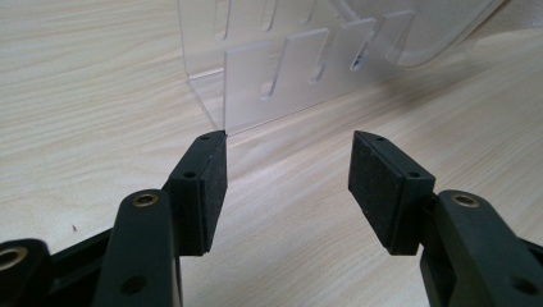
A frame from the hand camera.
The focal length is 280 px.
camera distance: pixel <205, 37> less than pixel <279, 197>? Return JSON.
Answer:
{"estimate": false}
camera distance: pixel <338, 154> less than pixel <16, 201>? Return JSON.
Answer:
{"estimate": false}
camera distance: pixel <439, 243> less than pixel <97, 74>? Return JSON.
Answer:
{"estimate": true}
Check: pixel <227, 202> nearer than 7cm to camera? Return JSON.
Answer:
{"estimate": false}
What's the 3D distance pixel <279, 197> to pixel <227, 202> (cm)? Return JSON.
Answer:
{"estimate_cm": 3.2}
